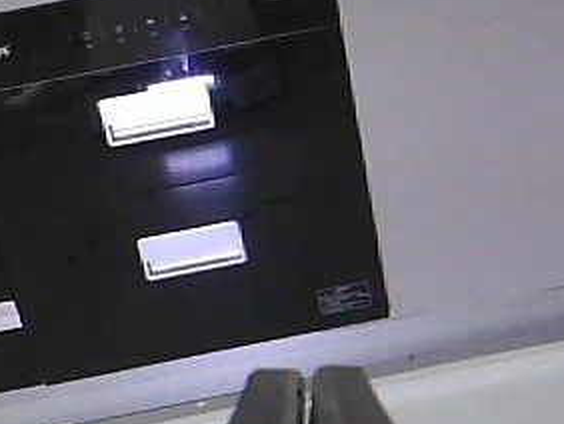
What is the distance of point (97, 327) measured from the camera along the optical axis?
1.685 m

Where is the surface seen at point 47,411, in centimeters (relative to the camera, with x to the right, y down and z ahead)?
(-41.5, 35.3, 178.2)

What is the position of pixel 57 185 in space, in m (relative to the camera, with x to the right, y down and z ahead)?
(-0.344, -0.041, 1.531)

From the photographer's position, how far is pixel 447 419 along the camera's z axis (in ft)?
5.074

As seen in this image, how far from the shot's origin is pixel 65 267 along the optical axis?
163.6cm

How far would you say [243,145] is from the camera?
4.989ft

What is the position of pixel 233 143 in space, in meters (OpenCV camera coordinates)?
(-0.075, -0.105, 1.520)

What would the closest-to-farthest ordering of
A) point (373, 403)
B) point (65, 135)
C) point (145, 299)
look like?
point (373, 403) → point (65, 135) → point (145, 299)

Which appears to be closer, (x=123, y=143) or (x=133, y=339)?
(x=123, y=143)

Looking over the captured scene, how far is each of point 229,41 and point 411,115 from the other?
299mm

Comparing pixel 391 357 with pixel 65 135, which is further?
pixel 391 357

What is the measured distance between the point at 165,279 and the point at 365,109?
1.397 ft

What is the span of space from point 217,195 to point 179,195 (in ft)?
0.193

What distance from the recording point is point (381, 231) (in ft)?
5.239

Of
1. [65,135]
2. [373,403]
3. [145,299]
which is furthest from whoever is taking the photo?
[145,299]

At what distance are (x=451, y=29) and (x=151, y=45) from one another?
439 millimetres

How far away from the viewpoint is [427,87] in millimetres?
1492

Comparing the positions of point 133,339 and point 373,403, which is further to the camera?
point 133,339

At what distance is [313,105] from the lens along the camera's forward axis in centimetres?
149.9

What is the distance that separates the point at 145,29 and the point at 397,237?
1.700 ft

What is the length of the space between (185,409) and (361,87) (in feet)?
2.261

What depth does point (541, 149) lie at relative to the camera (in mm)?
1546

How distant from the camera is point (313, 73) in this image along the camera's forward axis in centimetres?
147.8
